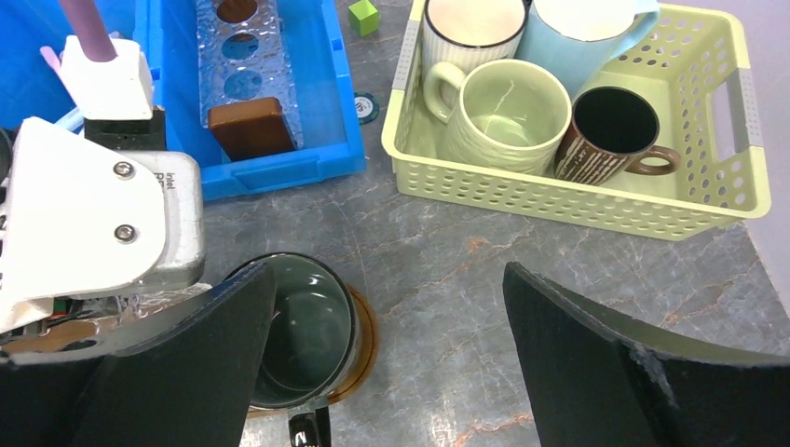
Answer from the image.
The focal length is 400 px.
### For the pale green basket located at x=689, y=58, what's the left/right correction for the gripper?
Right by 299 millimeters

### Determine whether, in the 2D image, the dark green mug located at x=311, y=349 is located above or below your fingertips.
Below

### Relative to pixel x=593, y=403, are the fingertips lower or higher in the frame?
Higher

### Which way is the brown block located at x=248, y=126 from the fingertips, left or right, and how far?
Left by 117 millimeters

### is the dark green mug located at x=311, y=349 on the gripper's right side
Nope

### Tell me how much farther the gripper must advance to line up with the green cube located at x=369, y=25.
379 millimeters

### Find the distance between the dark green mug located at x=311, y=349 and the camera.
309 millimeters

